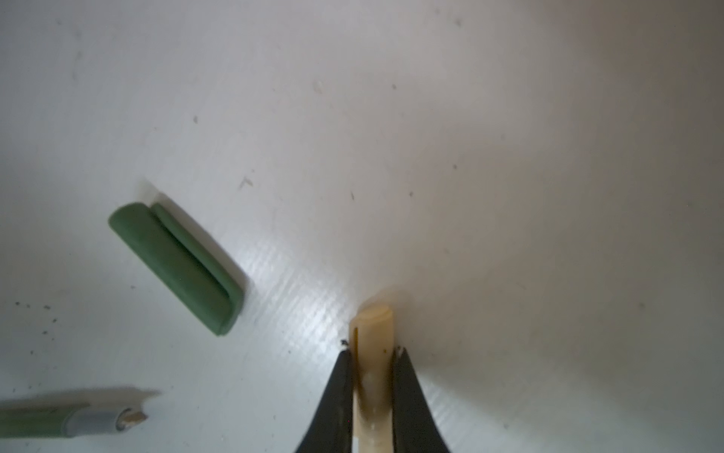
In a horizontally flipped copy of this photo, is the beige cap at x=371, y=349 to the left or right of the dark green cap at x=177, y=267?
left

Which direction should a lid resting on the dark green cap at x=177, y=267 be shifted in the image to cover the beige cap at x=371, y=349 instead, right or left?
right

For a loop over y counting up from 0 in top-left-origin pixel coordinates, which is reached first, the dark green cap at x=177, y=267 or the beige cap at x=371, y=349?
the dark green cap

